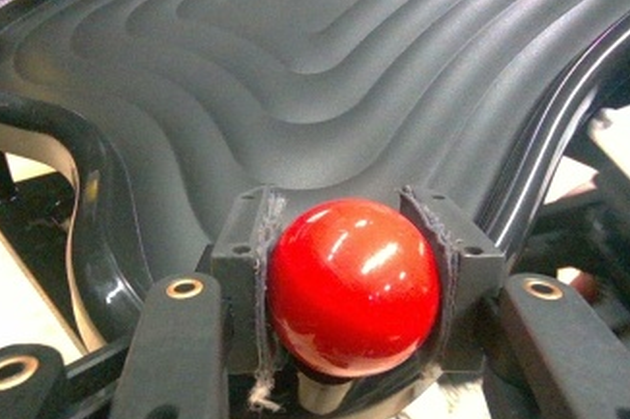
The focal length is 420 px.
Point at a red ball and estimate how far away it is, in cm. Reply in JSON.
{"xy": [354, 288], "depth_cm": 7.5}
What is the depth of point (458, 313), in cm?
8.1
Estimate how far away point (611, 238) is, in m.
0.20
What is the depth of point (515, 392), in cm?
6.8
